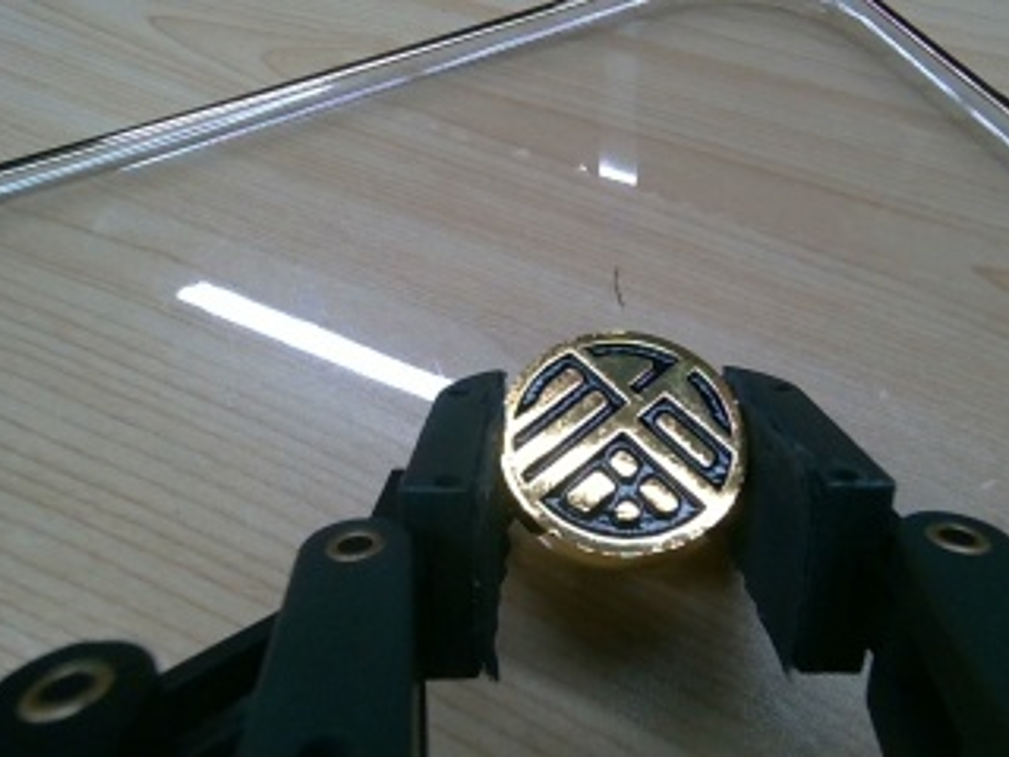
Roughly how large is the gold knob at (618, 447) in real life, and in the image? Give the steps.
Real size ≈ 3.0 cm
Opposite edges: (506, 447), (742, 447)
Apparent size = 742 - 506 = 236 px
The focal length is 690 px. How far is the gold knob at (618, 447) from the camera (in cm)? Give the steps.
Depth = focal length · real size / apparent size = 690 · 3.0 / 236 = 8.8 cm
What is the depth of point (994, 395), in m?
0.13
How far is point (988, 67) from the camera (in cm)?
17.7
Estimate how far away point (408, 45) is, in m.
0.18
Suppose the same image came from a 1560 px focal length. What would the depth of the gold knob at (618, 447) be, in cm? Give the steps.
Depth = focal length · real size / apparent size = 1560 · 3.0 / 236 = 19.8 cm
